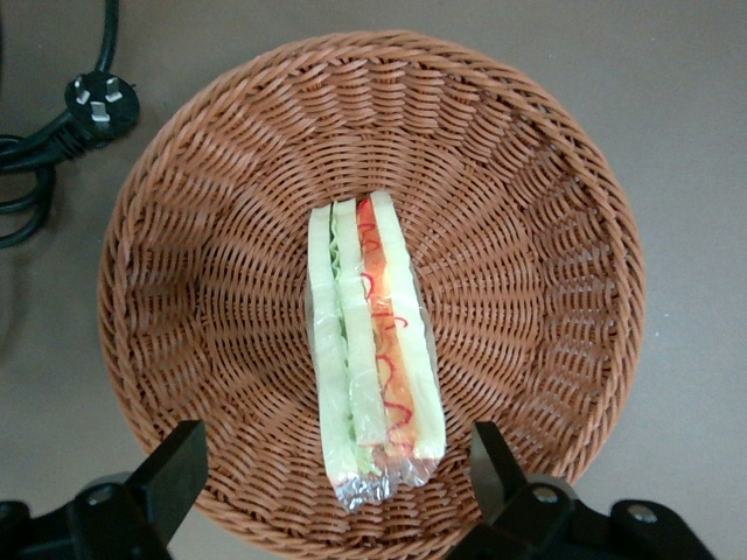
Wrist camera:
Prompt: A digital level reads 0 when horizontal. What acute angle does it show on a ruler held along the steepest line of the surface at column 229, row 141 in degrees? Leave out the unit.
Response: 63

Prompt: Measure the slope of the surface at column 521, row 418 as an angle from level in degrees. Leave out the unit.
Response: 60

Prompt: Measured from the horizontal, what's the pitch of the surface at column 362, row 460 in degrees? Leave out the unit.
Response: 22

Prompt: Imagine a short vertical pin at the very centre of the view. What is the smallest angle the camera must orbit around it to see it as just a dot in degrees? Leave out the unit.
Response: 6

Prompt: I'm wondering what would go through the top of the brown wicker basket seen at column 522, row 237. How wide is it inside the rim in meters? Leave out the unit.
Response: 0.272

